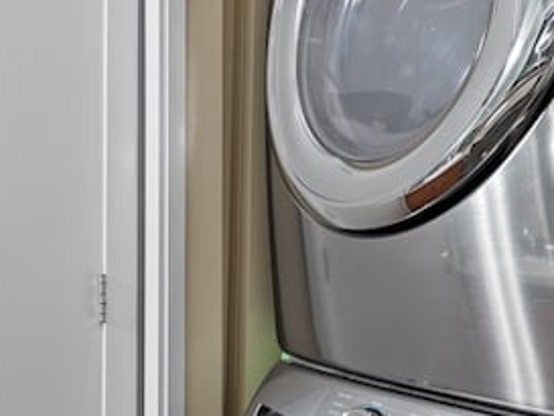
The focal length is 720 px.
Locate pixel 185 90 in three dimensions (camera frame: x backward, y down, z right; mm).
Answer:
(-1492, -234, -184)

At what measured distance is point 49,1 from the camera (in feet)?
4.45

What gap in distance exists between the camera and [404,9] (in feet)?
3.71

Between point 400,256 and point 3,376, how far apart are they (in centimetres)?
74

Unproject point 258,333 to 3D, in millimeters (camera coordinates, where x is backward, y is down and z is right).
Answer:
(-1524, 272, -39)

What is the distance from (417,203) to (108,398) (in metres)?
0.78

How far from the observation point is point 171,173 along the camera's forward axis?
1449 millimetres

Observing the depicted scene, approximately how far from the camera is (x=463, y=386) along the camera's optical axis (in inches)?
36.9

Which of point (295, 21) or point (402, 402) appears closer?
point (402, 402)

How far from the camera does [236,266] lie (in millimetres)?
1552

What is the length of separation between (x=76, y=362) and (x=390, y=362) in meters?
0.64

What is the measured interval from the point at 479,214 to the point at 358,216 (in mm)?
193

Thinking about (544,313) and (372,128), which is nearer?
(544,313)

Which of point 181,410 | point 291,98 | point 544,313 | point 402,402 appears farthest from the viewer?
point 181,410

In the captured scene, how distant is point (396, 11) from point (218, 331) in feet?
2.41

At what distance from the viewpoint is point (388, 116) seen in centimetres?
110

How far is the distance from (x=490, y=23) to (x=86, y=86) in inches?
31.3

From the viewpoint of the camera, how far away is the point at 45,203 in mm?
1325

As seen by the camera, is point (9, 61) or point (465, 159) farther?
point (9, 61)

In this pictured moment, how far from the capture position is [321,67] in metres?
1.22

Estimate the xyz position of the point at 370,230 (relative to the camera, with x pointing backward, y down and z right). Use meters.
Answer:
(-1.06, 0.03, 0.14)

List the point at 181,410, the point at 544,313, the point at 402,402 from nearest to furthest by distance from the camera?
1. the point at 544,313
2. the point at 402,402
3. the point at 181,410

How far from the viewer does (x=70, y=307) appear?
1351 mm
